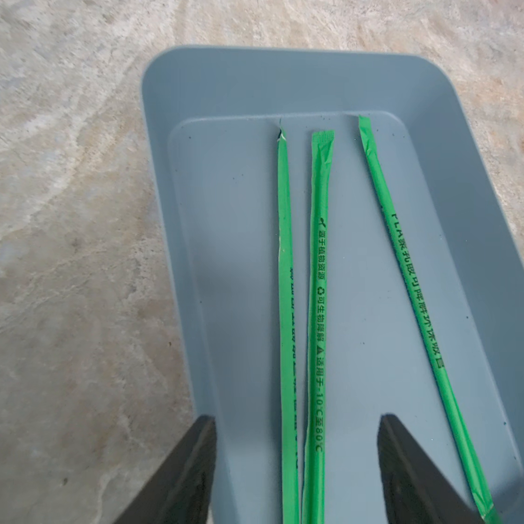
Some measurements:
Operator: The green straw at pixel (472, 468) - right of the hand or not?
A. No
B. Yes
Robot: B
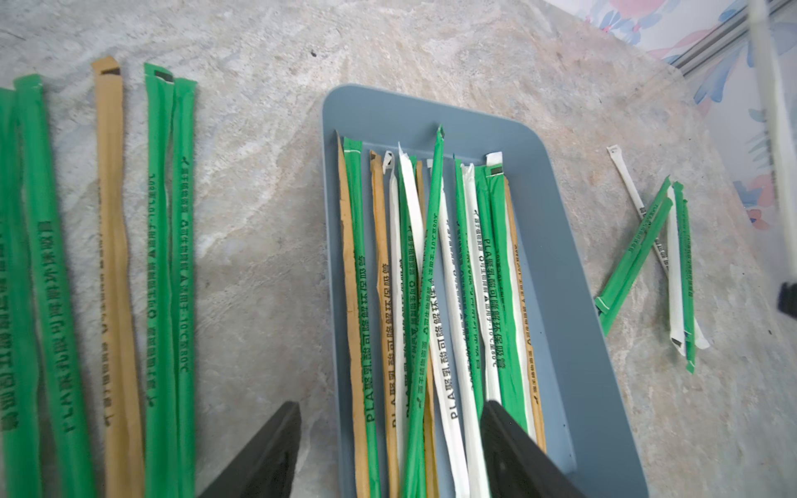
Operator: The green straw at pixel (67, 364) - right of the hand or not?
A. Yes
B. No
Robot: B
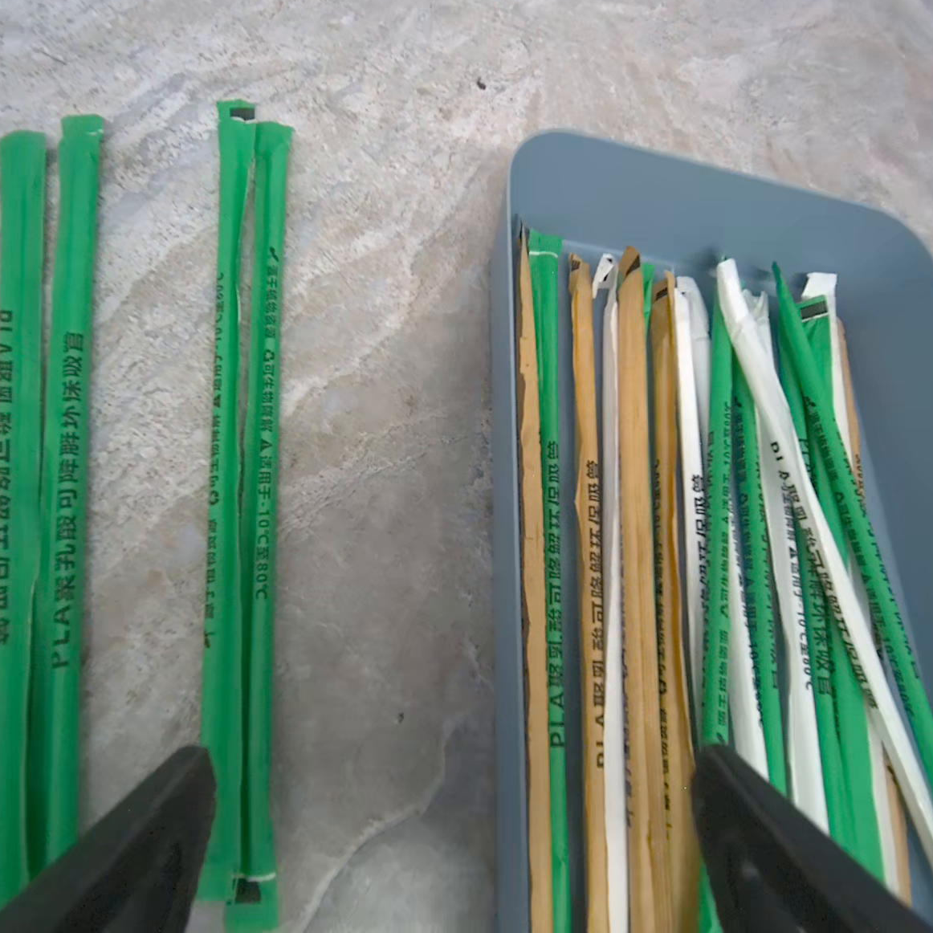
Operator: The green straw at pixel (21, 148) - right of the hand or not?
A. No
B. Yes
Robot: A
